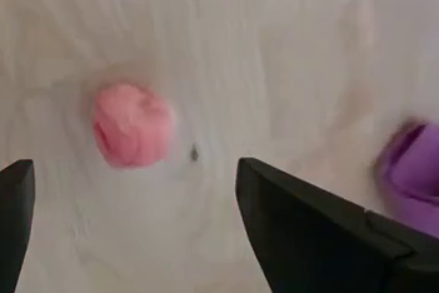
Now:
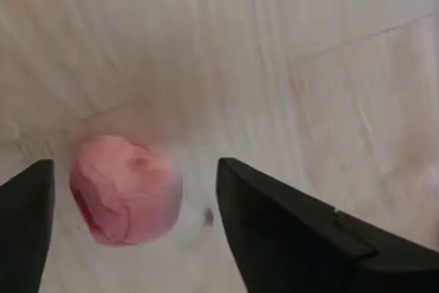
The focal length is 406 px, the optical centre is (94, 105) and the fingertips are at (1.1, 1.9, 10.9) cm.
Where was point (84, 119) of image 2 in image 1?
[101, 71]
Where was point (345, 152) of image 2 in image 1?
[300, 105]
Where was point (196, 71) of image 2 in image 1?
[188, 35]
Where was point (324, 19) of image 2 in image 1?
out of view
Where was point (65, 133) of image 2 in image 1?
[87, 82]
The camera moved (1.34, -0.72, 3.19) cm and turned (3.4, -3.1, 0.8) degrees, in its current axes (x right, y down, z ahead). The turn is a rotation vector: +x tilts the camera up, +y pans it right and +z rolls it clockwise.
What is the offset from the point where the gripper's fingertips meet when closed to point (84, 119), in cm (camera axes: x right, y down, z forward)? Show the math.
Same point in image 1: (101, 71)
Lens distortion: small
With the camera's turn undone = (101, 71) rotated by (-3.4, 3.1, -0.8) degrees = (123, 95)
Parallax in x = 123 − 84 = 39 px
Pixels from centre = 123 − 94 = 29 px
Depth = (focal length × move right − pixels from centre × move ahead) ÷ parallax = (406 × 1.34 − 29 × 3.19) ÷ 39 = (544.04 − 92.51) ÷ 39 = 451.53 ÷ 39 = 11.6 cm
Right of the camera = (x − centre x) × depth ÷ focal length = (84 − 94) × 11.6 ÷ 406 = -0.3 cm
Down from the camera = (y − centre y) × depth ÷ focal length = (119 − 105) × 11.6 ÷ 406 = 0.4 cm
From the fingertips = (right, down, depth) − fingertips = (-0.3, 0.4, 11.6) − (1.1, 1.9, 10.9) = (-1.4, -1.5, 0.7) cm
Between the fingers? maybe
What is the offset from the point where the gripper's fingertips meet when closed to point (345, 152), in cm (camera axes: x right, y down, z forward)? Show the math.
Same point in image 1: (300, 105)
Lens distortion: small
With the camera's turn undone = (300, 105) rotated by (-3.4, 3.1, -0.8) degrees = (329, 126)
Parallax in y = 126 − 152 = -26 px
Pixels from centre = 126 − 105 = 21 px
Depth = (focal length × move down − pixels from centre × move ahead) ÷ parallax = (406 × (-0.72) − 21 × 3.19) ÷ (-26) = (-292.32 − 66.99) ÷ (-26) = -359.31 ÷ (-26) = 13.8 cm
Right of the camera = (x − centre x) × depth ÷ focal length = (345 − 94) × 13.8 ÷ 406 = 8.5 cm
Down from the camera = (y − centre y) × depth ÷ focal length = (152 − 105) × 13.8 ÷ 406 = 1.6 cm
From the fingertips = (right, down, depth) − fingertips = (8.5, 1.6, 13.8) − (1.1, 1.9, 10.9) = (7.4, -0.3, 2.9) cm
Between the fingers? no
